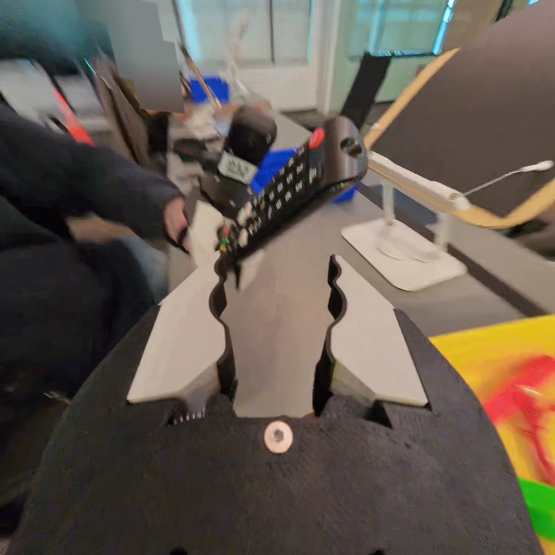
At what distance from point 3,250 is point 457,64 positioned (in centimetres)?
72.2

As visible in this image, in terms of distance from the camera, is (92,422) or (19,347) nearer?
(92,422)

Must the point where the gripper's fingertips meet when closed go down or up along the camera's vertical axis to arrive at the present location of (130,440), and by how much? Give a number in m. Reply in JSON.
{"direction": "down", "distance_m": 0.052}

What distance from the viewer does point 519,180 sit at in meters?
0.293

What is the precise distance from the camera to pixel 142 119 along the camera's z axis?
1903 millimetres

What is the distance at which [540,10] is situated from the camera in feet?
1.224

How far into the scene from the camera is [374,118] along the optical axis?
428.8 centimetres

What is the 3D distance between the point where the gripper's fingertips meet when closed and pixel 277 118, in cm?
173.4

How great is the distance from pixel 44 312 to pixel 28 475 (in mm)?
160

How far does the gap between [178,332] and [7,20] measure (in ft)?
14.144

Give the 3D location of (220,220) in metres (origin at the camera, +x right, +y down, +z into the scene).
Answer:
(-0.058, -0.058, 0.237)

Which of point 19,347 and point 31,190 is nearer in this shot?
point 19,347

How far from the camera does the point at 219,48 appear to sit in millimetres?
4002

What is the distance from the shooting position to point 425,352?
0.073m

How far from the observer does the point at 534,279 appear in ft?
1.468

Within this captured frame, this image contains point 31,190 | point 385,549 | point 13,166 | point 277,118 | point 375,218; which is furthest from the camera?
point 277,118

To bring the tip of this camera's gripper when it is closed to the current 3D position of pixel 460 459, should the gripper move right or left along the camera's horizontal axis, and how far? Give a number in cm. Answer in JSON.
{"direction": "right", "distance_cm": 3.9}

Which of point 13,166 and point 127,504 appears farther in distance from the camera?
point 13,166

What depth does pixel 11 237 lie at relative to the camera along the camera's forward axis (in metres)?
0.273

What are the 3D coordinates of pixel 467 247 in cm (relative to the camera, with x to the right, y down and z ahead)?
(42.9, -6.9, 52.5)

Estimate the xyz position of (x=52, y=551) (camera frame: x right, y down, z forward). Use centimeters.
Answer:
(-3.5, 4.3, 3.6)

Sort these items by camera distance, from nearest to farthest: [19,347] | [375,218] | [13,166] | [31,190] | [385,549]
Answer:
[385,549], [19,347], [13,166], [31,190], [375,218]

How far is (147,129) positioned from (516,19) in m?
2.363

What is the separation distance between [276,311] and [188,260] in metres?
0.241

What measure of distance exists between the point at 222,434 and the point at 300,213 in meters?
0.098

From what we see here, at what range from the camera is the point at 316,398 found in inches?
12.00

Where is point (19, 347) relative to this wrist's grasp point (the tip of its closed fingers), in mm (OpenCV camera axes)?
(-271, 88, 91)
